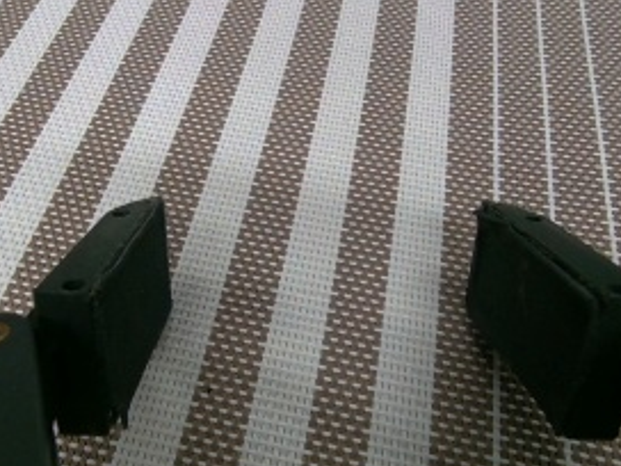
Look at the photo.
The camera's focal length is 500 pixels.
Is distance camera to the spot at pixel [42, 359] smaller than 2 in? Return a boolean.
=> false
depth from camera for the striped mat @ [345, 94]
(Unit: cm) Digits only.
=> 13.5
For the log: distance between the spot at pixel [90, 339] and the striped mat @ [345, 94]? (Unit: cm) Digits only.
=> 9.6
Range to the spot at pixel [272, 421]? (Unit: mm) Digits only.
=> 95
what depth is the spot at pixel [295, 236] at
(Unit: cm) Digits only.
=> 11.4
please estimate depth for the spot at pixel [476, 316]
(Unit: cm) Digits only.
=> 10.3
